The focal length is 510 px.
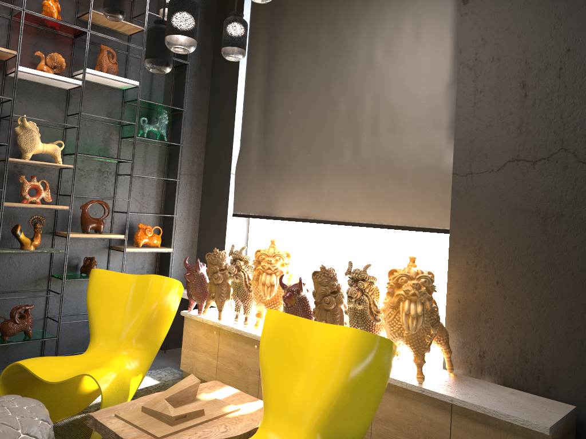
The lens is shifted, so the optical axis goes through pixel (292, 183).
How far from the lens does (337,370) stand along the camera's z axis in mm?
2109

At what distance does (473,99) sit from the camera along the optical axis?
2.97 m

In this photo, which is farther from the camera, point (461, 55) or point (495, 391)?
point (461, 55)

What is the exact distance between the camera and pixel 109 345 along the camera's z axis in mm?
3265

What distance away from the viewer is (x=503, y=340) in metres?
2.72

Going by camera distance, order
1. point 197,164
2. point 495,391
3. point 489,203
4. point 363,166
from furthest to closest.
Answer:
point 197,164 → point 363,166 → point 489,203 → point 495,391

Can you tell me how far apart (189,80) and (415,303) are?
3.30m

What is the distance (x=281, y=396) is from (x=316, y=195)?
1.98 metres

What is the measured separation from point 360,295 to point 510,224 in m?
0.91

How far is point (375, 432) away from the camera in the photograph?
9.03 ft

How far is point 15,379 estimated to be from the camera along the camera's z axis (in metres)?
2.91

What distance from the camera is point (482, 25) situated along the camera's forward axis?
2.97 meters

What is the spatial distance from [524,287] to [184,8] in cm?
217

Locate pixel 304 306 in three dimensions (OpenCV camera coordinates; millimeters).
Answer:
(70, 775, 3179)

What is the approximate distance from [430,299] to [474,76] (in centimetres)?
133

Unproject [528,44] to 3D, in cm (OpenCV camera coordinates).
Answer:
(129, -76, 278)

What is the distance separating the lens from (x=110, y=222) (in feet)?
15.0

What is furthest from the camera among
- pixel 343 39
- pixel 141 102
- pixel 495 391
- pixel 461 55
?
pixel 141 102

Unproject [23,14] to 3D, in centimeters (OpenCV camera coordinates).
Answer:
(-201, -126, 378)

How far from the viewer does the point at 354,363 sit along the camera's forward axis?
82.0 inches

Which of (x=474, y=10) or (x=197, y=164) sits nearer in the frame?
(x=474, y=10)

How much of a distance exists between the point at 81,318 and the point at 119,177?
1.27 metres
